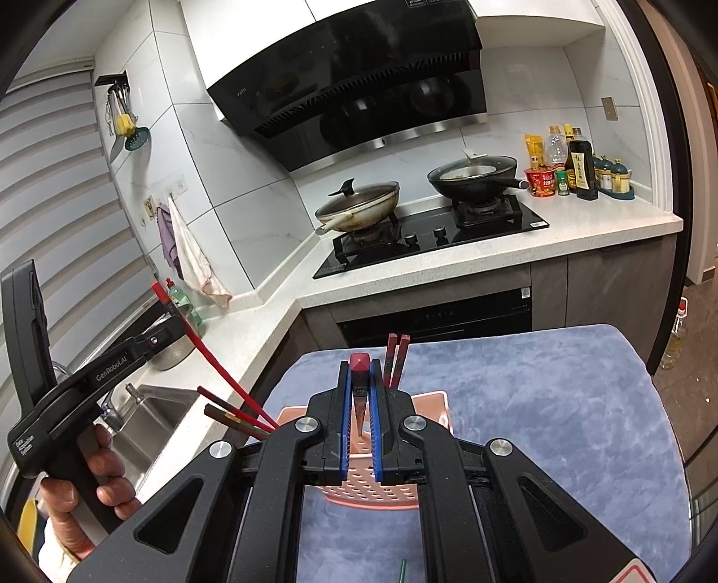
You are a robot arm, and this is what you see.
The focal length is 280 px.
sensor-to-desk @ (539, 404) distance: 0.309 meters
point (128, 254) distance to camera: 0.817 meters
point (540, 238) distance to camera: 0.618 meters
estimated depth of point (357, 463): 0.222 meters
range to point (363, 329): 0.862 meters
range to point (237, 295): 0.893 meters
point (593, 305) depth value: 0.635 meters
